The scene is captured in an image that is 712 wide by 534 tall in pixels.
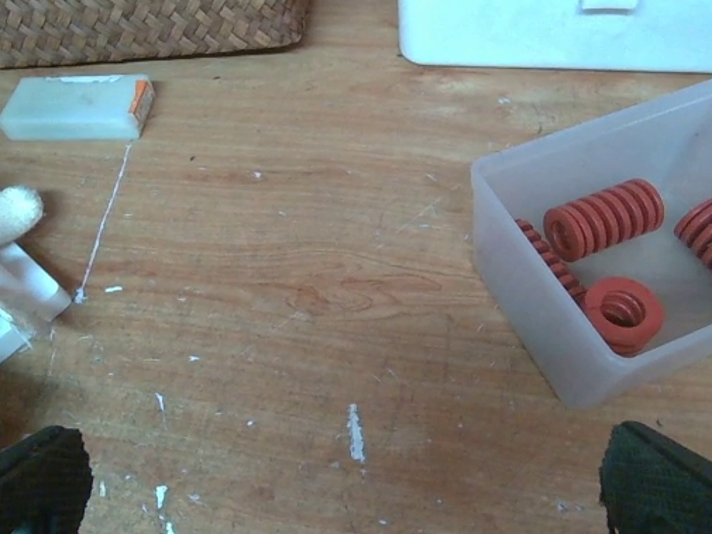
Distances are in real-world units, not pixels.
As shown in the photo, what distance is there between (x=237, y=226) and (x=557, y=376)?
19.2 centimetres

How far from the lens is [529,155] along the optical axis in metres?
0.252

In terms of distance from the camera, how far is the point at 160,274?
30.6cm

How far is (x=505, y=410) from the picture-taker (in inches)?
10.02

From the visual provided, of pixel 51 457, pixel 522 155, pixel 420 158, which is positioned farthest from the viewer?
pixel 420 158

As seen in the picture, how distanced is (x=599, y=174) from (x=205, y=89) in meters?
0.273

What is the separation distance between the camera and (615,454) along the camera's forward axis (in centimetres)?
9.2

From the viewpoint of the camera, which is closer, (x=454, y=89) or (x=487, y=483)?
(x=487, y=483)

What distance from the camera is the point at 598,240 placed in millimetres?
277

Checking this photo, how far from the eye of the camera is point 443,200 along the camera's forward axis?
32.6cm

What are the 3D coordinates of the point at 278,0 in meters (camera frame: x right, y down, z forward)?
(-0.053, -0.181, 0.367)

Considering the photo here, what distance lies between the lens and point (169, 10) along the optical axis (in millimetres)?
372

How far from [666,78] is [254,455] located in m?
0.361

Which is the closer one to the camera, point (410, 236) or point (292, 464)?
point (292, 464)

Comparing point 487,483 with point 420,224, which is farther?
point 420,224

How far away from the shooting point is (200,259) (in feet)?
1.019

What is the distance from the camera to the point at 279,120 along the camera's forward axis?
373mm

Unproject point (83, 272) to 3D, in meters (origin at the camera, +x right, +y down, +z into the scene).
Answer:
(-0.157, 0.003, 0.309)

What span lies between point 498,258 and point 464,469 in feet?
0.312

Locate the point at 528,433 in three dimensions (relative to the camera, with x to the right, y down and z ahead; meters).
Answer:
(0.077, 0.075, 0.248)

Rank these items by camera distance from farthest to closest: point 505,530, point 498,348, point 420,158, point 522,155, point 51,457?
point 420,158 > point 498,348 > point 522,155 > point 505,530 > point 51,457

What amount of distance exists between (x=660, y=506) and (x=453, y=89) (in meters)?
0.342

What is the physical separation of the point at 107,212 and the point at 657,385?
0.317 m
